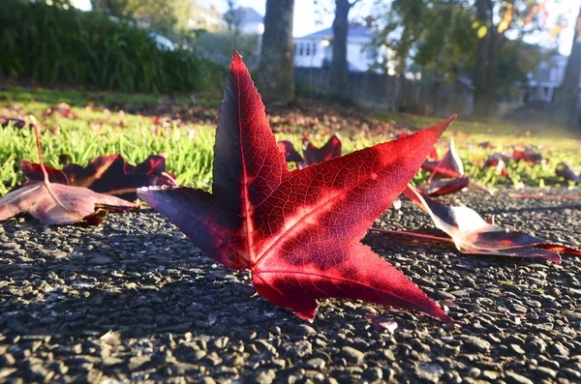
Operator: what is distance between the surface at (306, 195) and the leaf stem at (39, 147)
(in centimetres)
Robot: ~17.9 centimeters.
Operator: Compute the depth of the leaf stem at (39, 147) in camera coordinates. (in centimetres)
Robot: ~51.4 centimeters.
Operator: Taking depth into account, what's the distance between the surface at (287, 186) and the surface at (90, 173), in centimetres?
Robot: ~13.8 centimeters.
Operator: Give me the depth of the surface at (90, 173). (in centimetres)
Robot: ~53.1 centimeters.
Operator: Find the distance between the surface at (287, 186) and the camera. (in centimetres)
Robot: ~49.7 centimeters.
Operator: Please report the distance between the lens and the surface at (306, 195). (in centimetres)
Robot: ~49.8 centimeters.
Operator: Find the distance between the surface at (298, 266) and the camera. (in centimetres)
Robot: ~49.9 centimeters.
